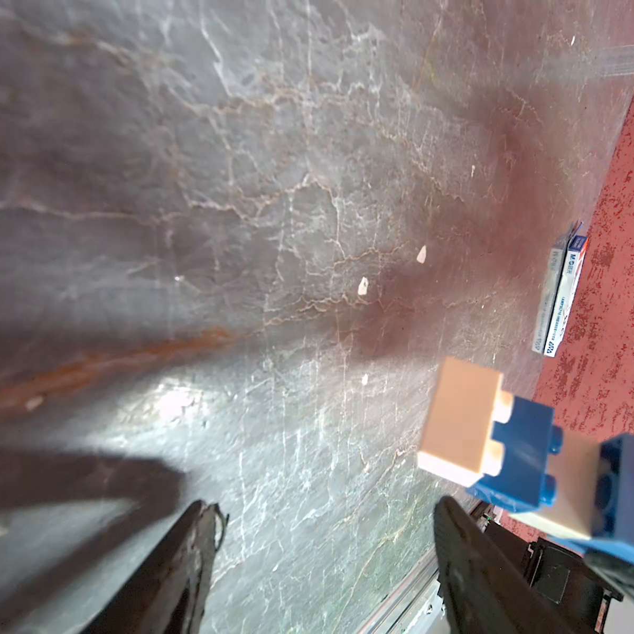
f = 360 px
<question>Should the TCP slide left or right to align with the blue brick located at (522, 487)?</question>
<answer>Right.</answer>
